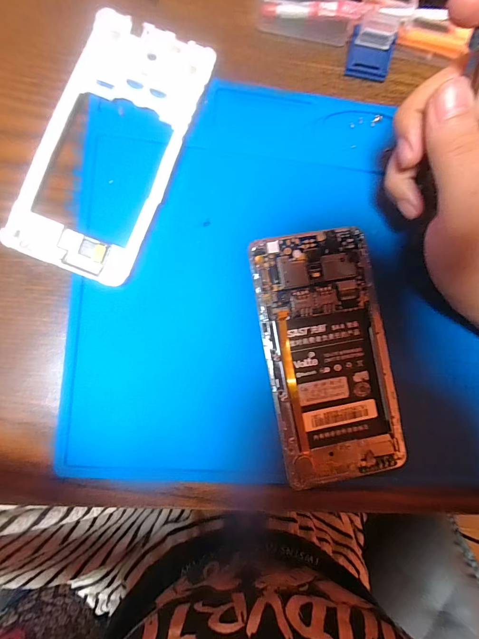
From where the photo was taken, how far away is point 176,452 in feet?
0.60

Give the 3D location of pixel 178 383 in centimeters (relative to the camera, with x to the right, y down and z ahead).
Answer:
(-3.5, 3.7, 18.9)

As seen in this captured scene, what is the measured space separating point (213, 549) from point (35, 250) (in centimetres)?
33.2

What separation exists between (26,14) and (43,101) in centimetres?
4.9

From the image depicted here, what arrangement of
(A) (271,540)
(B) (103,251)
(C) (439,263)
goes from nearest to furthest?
1. (C) (439,263)
2. (B) (103,251)
3. (A) (271,540)

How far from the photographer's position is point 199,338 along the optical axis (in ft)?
0.63

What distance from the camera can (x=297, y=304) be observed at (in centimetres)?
18.2

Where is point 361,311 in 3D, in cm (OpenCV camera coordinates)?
(7.1, -0.5, 18.8)

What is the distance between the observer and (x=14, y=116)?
0.588ft

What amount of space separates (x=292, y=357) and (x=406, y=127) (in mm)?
122

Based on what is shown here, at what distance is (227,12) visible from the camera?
19.4cm

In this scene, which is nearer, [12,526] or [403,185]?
[403,185]

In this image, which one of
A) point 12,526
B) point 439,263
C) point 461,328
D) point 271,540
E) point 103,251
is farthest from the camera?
point 271,540

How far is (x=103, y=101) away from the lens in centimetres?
17.9

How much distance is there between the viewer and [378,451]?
7.30 inches

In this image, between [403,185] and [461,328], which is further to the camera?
[461,328]

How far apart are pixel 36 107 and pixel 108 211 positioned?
74 millimetres

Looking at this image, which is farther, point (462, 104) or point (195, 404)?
point (195, 404)

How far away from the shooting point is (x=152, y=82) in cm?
18.1

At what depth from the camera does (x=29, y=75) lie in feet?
0.60

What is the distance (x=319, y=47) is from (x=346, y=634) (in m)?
0.34

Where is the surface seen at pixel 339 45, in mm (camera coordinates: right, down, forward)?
(62, -169, 200)

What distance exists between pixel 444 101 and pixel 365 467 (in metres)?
0.18
